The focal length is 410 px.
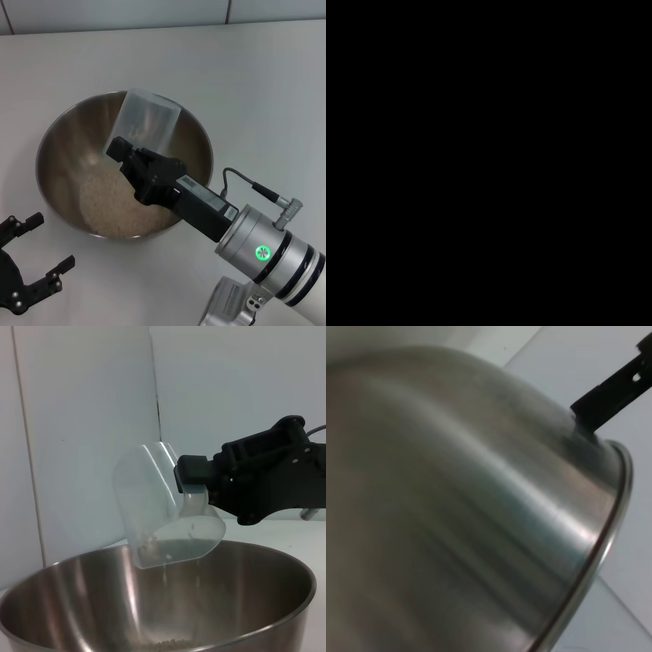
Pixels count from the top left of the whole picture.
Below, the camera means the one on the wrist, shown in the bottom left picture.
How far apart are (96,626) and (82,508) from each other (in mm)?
387

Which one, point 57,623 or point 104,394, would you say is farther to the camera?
point 104,394

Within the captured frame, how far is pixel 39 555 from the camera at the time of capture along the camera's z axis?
0.657 m

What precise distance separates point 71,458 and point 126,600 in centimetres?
38.0

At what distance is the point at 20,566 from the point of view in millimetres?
625

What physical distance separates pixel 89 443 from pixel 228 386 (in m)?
0.315

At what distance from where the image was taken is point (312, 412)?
0.788 meters

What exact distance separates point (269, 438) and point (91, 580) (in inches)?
8.04

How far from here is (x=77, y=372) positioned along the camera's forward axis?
2.361 feet

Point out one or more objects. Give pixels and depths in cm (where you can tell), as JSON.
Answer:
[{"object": "cup", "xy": [160, 503]}, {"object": "bowl", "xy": [246, 597], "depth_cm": 35.7}]

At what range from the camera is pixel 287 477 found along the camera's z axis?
0.336 meters

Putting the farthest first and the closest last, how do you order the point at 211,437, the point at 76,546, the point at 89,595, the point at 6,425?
the point at 211,437 → the point at 76,546 → the point at 6,425 → the point at 89,595

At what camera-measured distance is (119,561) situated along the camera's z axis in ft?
1.319

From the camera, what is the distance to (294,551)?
0.653m

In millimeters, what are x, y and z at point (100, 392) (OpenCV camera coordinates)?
(-117, -182, 773)

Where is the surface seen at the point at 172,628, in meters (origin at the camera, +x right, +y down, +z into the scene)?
(0.009, 0.129, 0.385)

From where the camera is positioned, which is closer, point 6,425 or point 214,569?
point 214,569

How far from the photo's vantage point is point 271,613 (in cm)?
32.8
